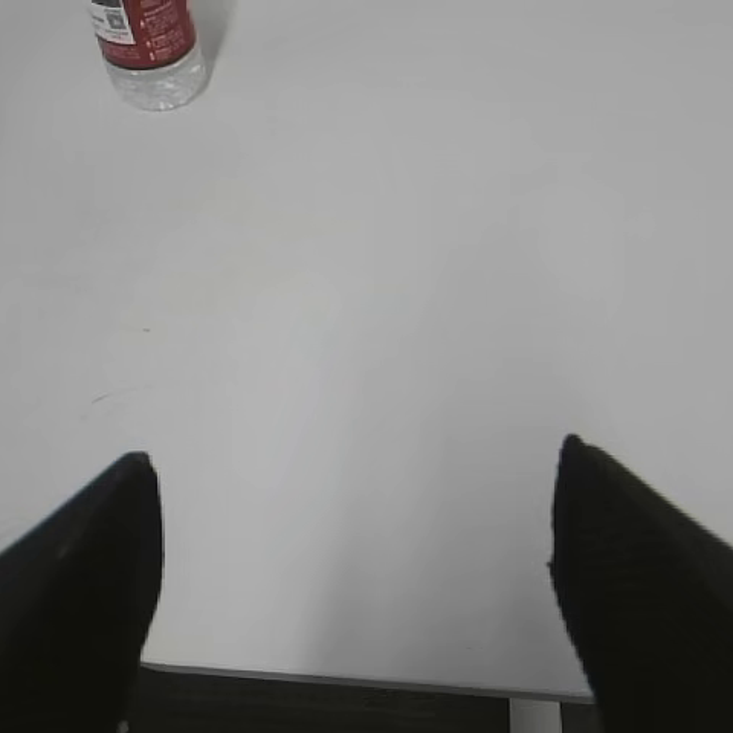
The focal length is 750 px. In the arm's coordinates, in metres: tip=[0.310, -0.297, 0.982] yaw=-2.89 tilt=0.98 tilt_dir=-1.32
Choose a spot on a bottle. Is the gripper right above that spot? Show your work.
Bottle: at (148, 51)
Where the gripper would land: (346, 680)
Gap right in the image: about -0.119 m
Gap up in the image: about 0.356 m
Image right, in the arm's axes = (cos(yaw), sin(yaw)) = (cos(-2.89), sin(-2.89)) = (-0.969, -0.249)
Image up, in the arm's axes = (-sin(yaw), cos(yaw)) = (0.249, -0.969)
Move = gap right * image right + gap up * image up = -0.119 * (-0.969, -0.249) + 0.356 * (0.249, -0.969) = (0.204, -0.315) m
Target = tip + move = (0.310, -0.297) + (0.204, -0.315) = (0.514, -0.612) m
Length of the move = sqrt(0.204^2 + (-0.315)^2) = 0.375 m
Lined up (within 0.02 m)? 0.375 >= 0.02, so no
